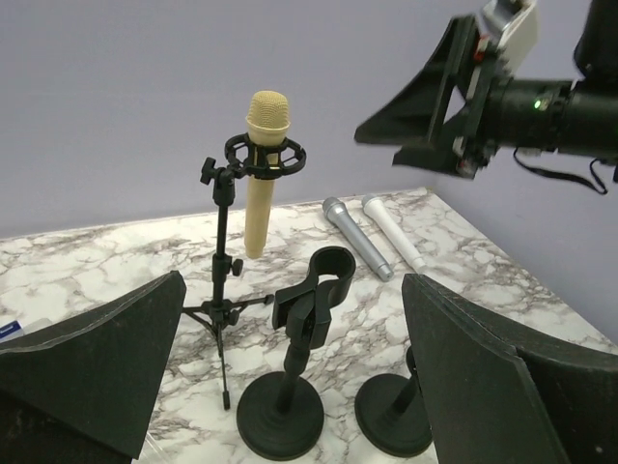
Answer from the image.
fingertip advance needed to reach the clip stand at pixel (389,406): 66 millimeters
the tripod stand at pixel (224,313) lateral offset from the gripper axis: 111 millimeters to the left
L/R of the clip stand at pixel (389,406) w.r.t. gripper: right
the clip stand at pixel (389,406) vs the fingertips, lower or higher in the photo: lower
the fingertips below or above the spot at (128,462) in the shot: above
